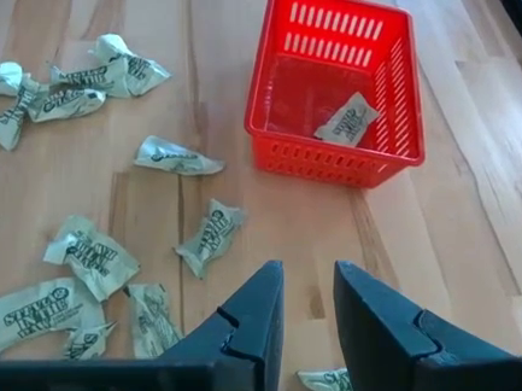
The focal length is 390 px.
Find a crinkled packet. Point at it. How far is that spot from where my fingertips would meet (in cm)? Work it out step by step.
Where the fingertips would meet: at (317, 282), depth ≈ 10.9 cm
Crinkled packet: at (104, 266), depth ≈ 23.3 cm
Forward = object depth - fingertip depth = 23.3 - 10.9 = 12.4 cm
Right of the fingertips ≈ -11.5 cm
Down from the fingertips ≈ 1.2 cm
Distance = sqrt(forward^2 + right^2 + down^2) = sqrt(12.4^2 + (-11.5)^2 + 1.2^2) = 17.0 cm
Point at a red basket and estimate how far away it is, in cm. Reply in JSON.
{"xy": [336, 52], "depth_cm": 33.8}
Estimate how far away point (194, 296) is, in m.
0.237
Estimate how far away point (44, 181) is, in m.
0.255
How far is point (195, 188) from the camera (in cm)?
27.1
